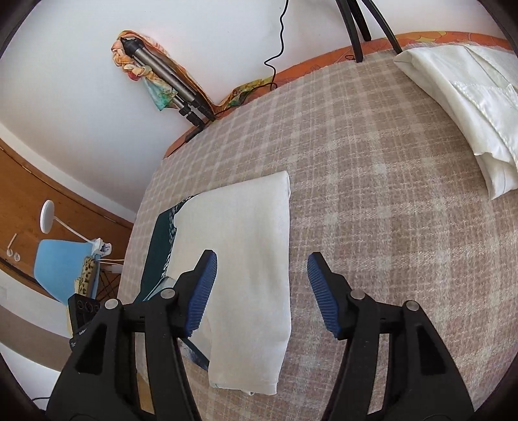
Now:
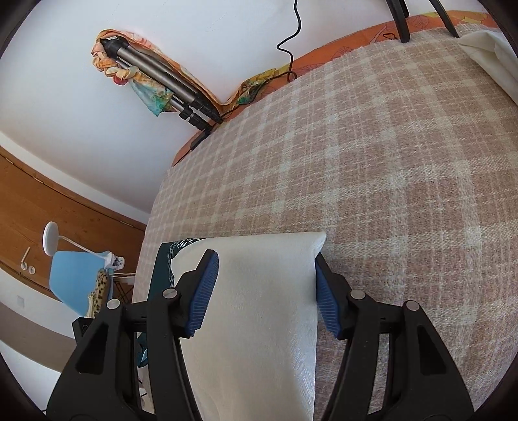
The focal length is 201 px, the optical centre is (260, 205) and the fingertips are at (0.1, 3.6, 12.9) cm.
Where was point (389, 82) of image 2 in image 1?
[338, 91]
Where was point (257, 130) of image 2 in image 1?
[245, 124]
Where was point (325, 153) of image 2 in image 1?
[291, 136]
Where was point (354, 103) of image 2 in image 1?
[313, 105]
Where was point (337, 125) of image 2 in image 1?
[300, 119]
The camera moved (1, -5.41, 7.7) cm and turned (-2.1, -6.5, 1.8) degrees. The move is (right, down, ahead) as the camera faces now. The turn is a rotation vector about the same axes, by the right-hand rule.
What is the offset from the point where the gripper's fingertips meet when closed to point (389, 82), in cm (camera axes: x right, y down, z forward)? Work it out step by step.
Match in image 1: (338, 91)
Lens distortion: too large to triangulate
Depth by eye ≈ 11.9 cm
Right of the camera ≈ 10.9 cm
Down from the camera ≈ -10.4 cm
Offset = (right, down, depth) - fingertips = (10.9, -10.4, 11.9) - (0.1, 3.6, 12.9) = (10.8, -14.0, -1.0) cm
Between the fingers? no
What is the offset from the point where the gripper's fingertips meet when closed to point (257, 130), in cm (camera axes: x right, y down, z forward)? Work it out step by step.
Match in image 1: (245, 124)
Lens distortion: too large to triangulate
Depth by eye ≈ 23.6 cm
Right of the camera ≈ -0.4 cm
Down from the camera ≈ -9.2 cm
Offset = (right, down, depth) - fingertips = (-0.4, -9.2, 23.6) - (0.1, 3.6, 12.9) = (-0.5, -12.8, 10.7) cm
Between the fingers? no
